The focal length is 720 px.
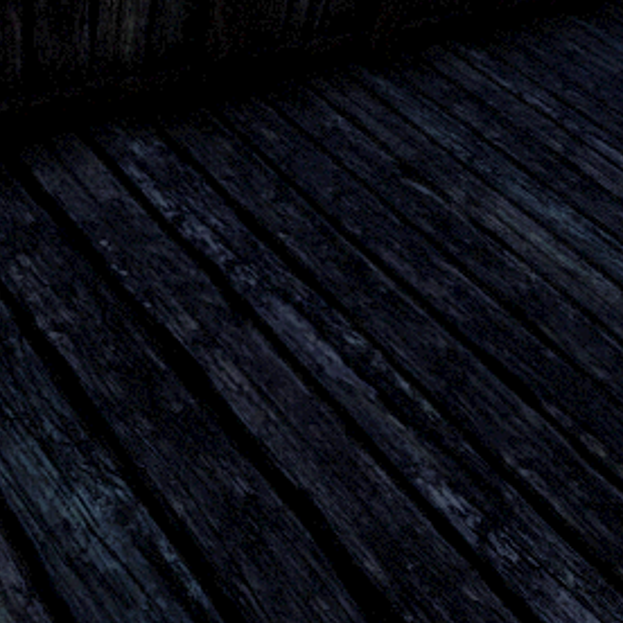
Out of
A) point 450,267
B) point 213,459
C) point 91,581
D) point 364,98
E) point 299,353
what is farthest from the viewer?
point 364,98

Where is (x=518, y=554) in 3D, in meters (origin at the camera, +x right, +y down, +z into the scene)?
(0.50, 0.56, 1.80)

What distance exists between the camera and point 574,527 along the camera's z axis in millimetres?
1884

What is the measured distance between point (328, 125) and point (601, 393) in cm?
142

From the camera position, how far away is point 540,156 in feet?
9.97

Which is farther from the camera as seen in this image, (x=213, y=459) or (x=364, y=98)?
(x=364, y=98)

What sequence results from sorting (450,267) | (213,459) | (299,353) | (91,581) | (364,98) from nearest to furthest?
1. (91,581)
2. (213,459)
3. (299,353)
4. (450,267)
5. (364,98)

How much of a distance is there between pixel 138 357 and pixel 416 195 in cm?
123

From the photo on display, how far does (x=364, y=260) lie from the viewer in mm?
2338

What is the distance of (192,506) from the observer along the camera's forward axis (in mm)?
1697

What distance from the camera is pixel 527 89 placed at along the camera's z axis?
136 inches

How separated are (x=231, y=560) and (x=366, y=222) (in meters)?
1.22

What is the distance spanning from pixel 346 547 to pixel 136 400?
60 centimetres

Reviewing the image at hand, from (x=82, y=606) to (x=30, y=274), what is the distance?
0.87m

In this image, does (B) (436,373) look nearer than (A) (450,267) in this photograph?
Yes

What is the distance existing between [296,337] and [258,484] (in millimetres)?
449

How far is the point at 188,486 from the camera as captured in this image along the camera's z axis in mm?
1724

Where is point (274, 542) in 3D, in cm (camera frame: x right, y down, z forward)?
(-7, 48, 169)

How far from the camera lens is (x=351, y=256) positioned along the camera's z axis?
7.67 ft

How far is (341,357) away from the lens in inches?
81.1

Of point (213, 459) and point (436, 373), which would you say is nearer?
point (213, 459)

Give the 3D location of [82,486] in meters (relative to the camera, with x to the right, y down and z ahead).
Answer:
(-0.48, 0.35, 1.67)

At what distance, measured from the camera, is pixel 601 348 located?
2330 mm
